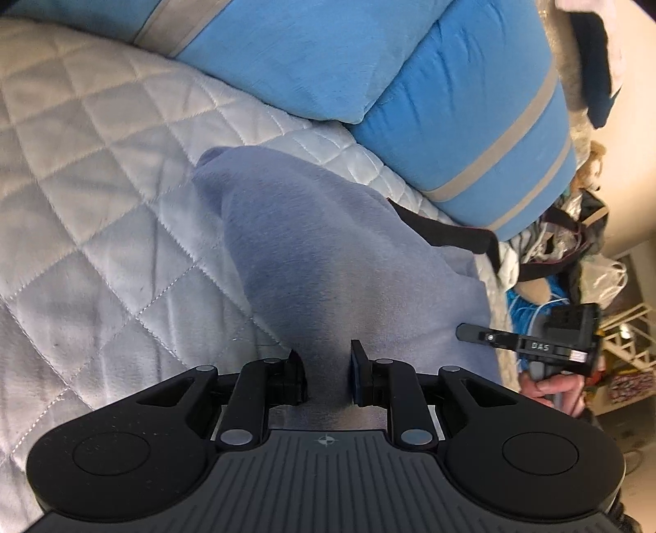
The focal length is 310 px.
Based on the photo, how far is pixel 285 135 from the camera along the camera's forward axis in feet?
0.732

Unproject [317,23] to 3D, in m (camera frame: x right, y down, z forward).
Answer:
(-0.006, -0.183, 0.163)

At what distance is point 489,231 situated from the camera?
505 mm

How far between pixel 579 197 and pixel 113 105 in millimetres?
969

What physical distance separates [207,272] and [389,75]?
9.36 inches

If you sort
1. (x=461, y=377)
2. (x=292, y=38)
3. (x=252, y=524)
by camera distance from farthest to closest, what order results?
1. (x=292, y=38)
2. (x=461, y=377)
3. (x=252, y=524)

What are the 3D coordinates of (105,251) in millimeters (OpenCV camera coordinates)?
(-98, -12, 111)

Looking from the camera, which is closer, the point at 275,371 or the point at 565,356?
the point at 275,371

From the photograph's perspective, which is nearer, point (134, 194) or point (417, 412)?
point (417, 412)

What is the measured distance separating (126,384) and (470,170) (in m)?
0.448

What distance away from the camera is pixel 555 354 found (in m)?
0.266

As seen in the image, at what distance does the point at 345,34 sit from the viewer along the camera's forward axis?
178 mm

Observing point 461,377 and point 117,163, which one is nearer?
point 461,377

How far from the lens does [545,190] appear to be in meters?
0.509

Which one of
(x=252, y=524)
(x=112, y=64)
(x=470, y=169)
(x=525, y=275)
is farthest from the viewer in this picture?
(x=525, y=275)

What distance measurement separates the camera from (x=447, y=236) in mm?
429

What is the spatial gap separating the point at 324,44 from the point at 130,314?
220mm

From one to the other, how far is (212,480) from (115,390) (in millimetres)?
83

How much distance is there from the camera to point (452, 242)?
0.439 metres

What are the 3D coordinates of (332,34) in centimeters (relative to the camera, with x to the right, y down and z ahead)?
(0.6, -18.1, 17.5)

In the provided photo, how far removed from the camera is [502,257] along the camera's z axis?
1.911 ft

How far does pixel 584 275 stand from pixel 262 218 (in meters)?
1.329

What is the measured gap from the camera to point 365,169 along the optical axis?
29.9 centimetres
